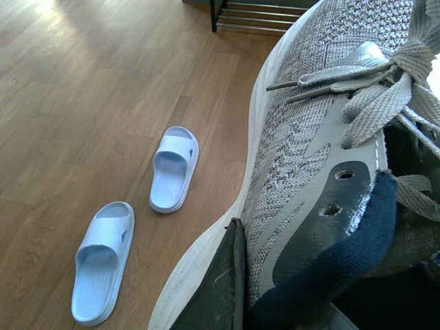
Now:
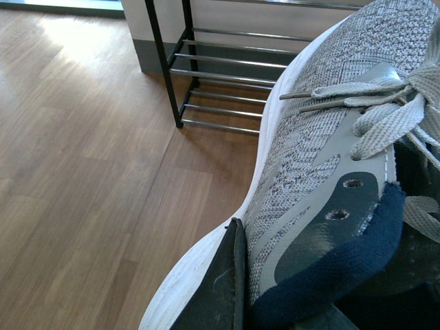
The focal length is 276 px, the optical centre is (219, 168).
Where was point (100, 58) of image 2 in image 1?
hidden
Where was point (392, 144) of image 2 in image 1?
moved
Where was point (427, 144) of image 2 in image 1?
moved
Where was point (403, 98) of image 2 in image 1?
moved
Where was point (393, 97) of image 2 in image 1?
moved
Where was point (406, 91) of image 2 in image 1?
moved
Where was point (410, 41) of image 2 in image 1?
moved
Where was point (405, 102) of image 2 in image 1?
moved
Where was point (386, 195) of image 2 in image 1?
on the gripper
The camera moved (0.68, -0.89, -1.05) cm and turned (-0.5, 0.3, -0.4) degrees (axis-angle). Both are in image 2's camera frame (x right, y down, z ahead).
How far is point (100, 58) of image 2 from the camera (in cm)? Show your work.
In image 1: hidden, so can't triangulate
Depth ≈ 112.9 cm
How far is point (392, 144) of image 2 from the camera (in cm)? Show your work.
In image 1: it moved, so can't triangulate
Depth ≈ 7.8 cm
